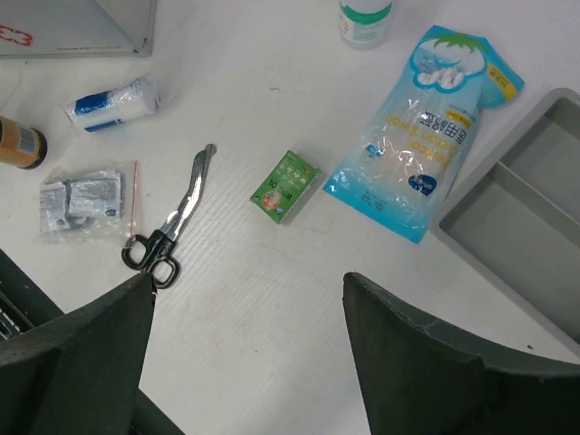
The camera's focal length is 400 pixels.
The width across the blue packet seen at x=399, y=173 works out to 81 mm.
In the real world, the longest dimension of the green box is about 55 mm.
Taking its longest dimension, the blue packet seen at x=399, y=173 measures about 172 mm.
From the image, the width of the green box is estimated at 34 mm.
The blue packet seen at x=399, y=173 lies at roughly 336 mm from the camera.
